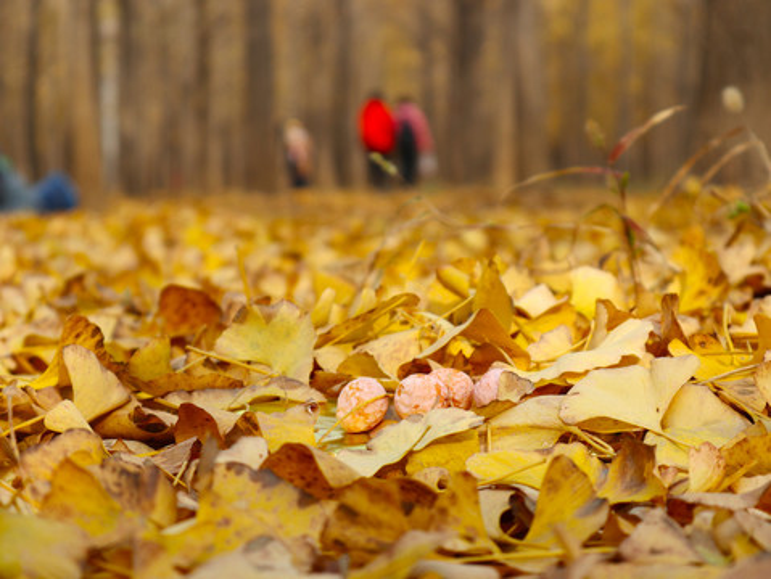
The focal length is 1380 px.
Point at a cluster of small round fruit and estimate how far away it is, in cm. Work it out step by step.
Pixel: (412, 396)
Edge pixels: (337, 410), (498, 381)
Span in pixels = √((498 − 337)² + (410 − 381)²) = 164 px
Physical span ≈ 7.7 cm
Depth = focal length × physical span ÷ span in pixels = 1380 × 7.7 ÷ 164 = 64.8 cm
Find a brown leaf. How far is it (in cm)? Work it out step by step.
Pixel: (185, 311)
Edge pixels: (158, 306), (221, 316)
Span in pixels = √((221 − 158)² + (316 − 306)²) = 64 px
Physical span ≈ 3.9 cm
Depth = focal length × physical span ÷ span in pixels = 1380 × 3.9 ÷ 64 = 84.1 cm
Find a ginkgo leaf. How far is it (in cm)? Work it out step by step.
Pixel: (408, 438)
Edge pixels: (346, 464), (472, 412)
Span in pixels = √((472 − 346)² + (464 − 412)²) = 136 px
Physical span ≈ 5.8 cm
Depth = focal length × physical span ÷ span in pixels = 1380 × 5.8 ÷ 136 = 58.9 cm
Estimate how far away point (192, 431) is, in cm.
61.0
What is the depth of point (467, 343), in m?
0.70
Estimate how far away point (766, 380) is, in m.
0.60
